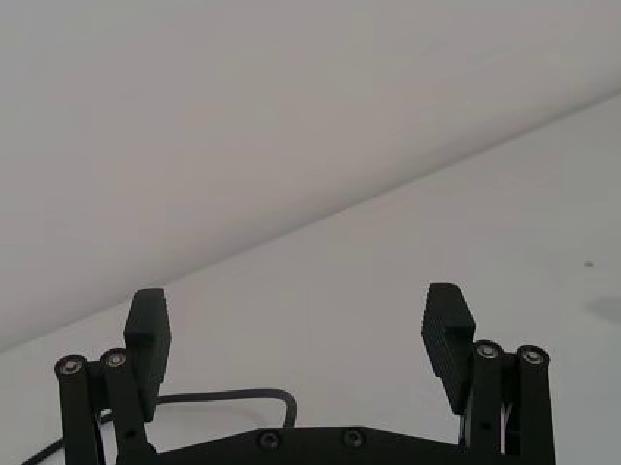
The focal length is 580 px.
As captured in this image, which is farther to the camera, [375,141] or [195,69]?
[375,141]

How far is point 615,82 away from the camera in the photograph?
2.139 ft

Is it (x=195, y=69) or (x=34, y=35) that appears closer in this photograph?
(x=34, y=35)

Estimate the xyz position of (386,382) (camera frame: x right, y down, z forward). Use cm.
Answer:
(4.7, 9.4, 36.0)

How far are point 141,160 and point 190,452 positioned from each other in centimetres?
33.4

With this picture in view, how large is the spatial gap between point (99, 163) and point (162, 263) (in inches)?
3.59

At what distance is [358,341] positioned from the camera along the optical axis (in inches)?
15.47

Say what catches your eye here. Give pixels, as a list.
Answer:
- cord (237, 395)

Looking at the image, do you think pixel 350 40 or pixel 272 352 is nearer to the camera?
pixel 272 352

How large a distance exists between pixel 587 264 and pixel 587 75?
0.307 m

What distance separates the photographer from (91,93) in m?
0.388

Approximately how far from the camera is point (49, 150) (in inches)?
15.05

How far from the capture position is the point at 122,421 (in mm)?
135

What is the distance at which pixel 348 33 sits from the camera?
0.478 metres

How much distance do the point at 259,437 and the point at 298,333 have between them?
0.953ft

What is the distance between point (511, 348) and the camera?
1.180 feet

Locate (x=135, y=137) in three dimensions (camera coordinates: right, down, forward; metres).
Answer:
(-0.125, -0.068, 0.410)

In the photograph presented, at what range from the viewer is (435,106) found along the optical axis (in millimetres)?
543
